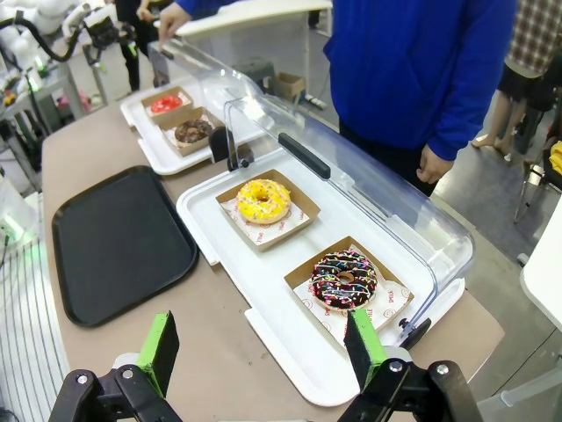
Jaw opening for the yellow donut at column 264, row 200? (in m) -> Around 0.091 meters.
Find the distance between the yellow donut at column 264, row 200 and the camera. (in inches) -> Around 21.9 inches.
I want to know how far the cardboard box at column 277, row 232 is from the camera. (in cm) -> Around 53.3 centimeters.
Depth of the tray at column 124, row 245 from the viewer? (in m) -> Around 0.539 meters.
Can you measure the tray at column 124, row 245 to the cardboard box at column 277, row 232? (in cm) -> Around 28.6 centimeters.
